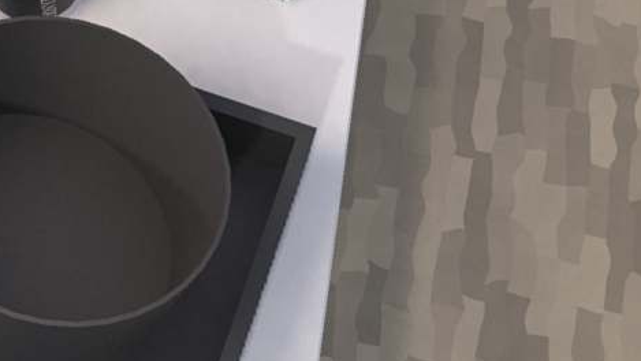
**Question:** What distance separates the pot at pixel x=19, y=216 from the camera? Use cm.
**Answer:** ~87.6 centimeters

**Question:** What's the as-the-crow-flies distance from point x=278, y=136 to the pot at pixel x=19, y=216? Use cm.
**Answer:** ~17.6 centimeters

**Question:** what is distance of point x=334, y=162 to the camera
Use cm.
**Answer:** ~97.6 centimeters

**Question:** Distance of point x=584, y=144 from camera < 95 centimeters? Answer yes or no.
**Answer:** No

